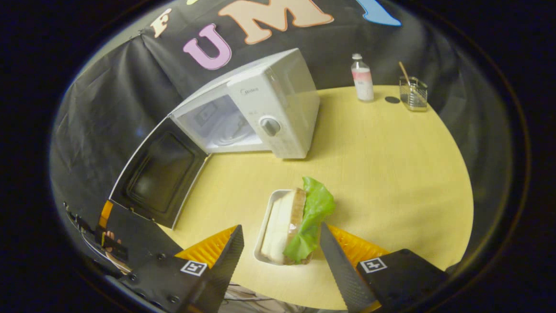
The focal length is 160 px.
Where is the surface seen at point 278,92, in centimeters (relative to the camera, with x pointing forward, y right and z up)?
(24.2, 0.0, 12.4)

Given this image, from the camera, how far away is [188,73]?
66.3 centimetres

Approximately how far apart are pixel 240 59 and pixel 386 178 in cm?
72.6

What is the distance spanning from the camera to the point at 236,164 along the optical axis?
45.2 cm

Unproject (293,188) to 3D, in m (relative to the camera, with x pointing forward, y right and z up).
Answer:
(0.314, 0.032, -0.076)

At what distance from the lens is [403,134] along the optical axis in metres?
0.288

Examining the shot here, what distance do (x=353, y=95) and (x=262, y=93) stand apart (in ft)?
1.382

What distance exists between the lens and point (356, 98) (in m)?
0.465

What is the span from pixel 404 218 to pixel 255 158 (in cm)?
39.9

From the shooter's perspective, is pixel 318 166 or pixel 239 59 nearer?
pixel 318 166

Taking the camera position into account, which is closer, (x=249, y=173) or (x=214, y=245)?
(x=214, y=245)

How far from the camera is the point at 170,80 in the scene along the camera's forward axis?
28.73 inches

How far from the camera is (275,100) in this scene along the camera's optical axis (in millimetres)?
246

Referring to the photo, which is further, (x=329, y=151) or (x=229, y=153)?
(x=229, y=153)

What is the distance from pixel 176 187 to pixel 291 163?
1.217ft

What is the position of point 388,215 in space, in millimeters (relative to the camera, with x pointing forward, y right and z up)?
(192, 188, -110)

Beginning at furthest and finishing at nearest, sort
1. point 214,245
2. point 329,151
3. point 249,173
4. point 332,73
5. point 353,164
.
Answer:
point 332,73 → point 249,173 → point 329,151 → point 353,164 → point 214,245

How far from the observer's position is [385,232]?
17.4 cm

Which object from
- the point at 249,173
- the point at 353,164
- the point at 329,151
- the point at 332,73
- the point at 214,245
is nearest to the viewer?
the point at 214,245

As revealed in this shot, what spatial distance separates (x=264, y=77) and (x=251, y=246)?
345 millimetres

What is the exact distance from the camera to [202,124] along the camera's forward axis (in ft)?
1.632

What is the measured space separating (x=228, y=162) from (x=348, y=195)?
36.7 cm

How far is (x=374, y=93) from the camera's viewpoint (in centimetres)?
44.8
